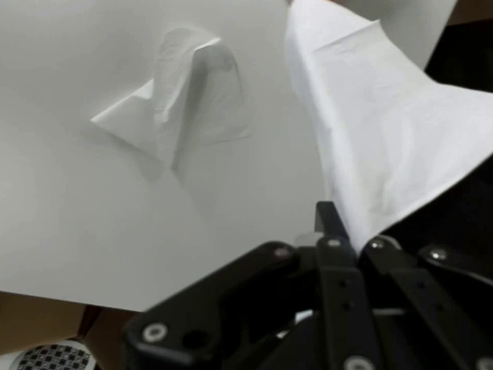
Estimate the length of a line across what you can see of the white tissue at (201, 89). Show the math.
Real size ~ 17.8 cm
Opposite edges: (147, 152), (232, 55)
Apparent size = sqrt((232 - 147)**2 + (152 - 55)**2) = 129 px
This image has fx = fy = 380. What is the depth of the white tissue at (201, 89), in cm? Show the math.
Distance = focal length * real size / apparent size = 380 * 17.8 / 129 = 52.4 cm
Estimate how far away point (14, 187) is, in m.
0.535
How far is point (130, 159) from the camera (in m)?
0.539
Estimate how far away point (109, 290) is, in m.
0.632
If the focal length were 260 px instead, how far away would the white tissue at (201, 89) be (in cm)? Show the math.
Distance = focal length * real size / apparent size = 260 * 17.8 / 129 = 35.9 cm
